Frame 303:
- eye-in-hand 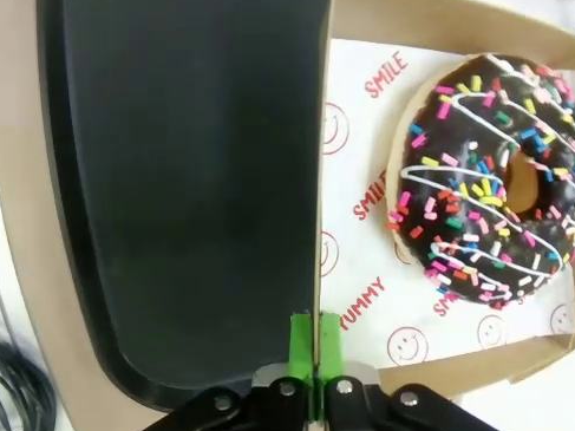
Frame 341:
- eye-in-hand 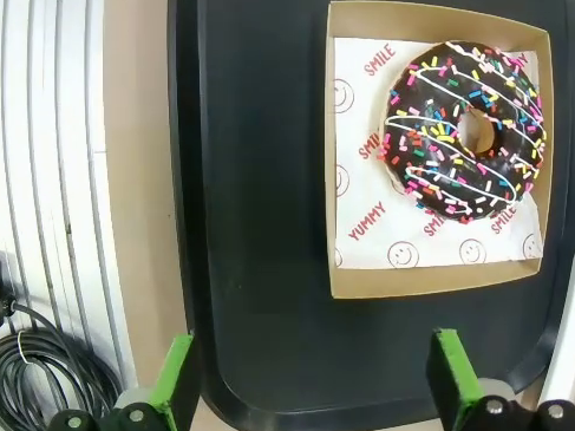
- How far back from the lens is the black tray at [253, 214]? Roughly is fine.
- Somewhere near 9 inches.
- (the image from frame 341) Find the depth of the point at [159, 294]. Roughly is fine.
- 9 inches from the camera.
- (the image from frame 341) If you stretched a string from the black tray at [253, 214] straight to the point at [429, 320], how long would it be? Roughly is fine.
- Roughly 5 inches.
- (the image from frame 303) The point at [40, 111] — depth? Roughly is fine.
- 8 inches.
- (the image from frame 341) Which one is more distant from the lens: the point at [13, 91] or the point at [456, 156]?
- The point at [13, 91], it's more distant.
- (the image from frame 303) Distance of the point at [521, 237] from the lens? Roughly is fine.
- About 5 inches.
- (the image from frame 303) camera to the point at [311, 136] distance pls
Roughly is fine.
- Somewhere near 9 inches.
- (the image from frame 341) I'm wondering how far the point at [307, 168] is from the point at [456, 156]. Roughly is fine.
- About 3 inches, straight-line.
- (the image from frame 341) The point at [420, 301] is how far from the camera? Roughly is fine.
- Somewhere near 9 inches.
